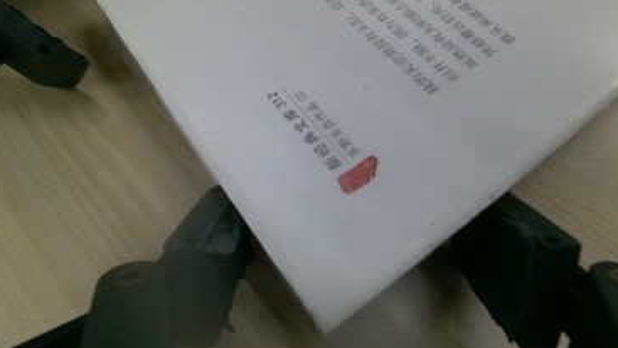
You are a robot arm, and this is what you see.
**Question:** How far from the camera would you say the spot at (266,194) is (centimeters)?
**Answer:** 7.2cm

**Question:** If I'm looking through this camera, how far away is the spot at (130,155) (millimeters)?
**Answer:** 127mm

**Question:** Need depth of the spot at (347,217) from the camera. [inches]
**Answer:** 2.7in

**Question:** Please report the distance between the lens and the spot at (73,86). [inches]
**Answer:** 5.2in

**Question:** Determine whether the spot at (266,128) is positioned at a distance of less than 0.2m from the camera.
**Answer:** Yes

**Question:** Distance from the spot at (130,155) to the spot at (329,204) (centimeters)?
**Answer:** 8.7cm

